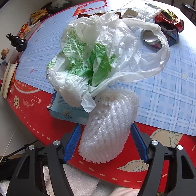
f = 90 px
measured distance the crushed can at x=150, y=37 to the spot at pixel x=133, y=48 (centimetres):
12.6
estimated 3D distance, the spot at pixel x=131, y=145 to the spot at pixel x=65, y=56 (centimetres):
18.9
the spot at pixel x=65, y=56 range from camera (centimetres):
11.8
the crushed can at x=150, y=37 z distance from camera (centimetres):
16.7
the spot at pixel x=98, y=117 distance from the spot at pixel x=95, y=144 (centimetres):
3.4
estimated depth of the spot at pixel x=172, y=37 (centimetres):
15.0
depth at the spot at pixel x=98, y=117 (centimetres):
11.3
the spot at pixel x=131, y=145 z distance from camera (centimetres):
15.2
